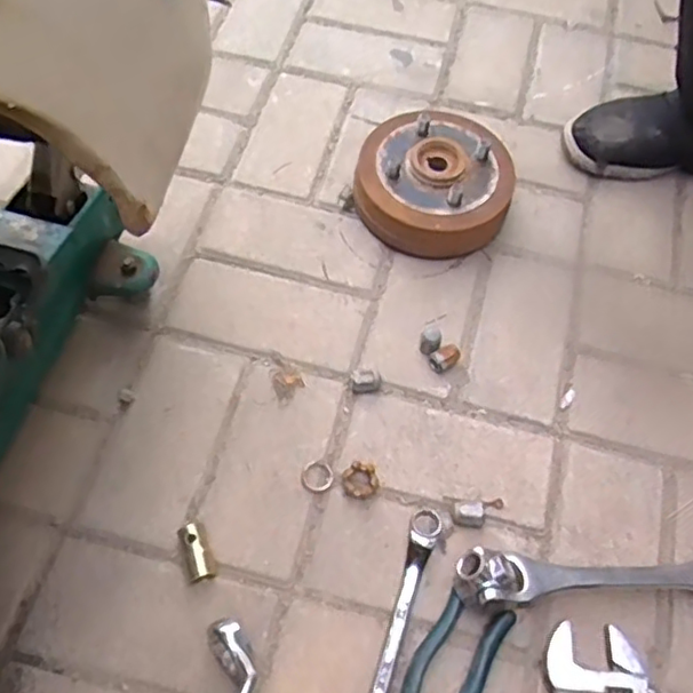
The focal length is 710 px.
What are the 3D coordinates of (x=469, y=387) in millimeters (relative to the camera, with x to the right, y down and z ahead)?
(117, 39, 674)

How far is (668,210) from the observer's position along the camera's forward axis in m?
0.77

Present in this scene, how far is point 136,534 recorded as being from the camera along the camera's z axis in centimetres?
59.4

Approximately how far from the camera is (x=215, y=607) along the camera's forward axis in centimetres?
57.1

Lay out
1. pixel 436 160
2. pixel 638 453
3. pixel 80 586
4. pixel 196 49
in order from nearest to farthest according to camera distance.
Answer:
pixel 196 49 → pixel 80 586 → pixel 638 453 → pixel 436 160

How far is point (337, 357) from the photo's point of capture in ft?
2.25

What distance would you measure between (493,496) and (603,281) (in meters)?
0.27

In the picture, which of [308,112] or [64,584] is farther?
[308,112]

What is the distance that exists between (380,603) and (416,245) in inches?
13.67

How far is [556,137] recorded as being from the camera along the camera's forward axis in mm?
817

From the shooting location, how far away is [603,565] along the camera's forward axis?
0.60 meters

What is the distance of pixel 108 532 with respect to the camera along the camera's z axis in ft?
1.95

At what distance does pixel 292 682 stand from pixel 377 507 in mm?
154

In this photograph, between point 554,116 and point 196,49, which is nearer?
point 196,49

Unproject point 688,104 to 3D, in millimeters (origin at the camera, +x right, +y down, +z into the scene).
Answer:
(347, -245, 718)

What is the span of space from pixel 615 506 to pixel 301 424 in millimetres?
289

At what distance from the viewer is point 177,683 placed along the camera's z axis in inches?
21.26

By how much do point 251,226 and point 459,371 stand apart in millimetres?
268

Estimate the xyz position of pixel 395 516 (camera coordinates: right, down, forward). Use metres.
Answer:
(0.042, 0.146, 0.611)

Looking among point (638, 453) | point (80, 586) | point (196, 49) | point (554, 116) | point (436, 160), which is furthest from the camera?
point (554, 116)

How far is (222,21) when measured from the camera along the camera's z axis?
35.46 inches

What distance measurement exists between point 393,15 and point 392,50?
72 mm

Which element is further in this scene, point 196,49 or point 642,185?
point 642,185
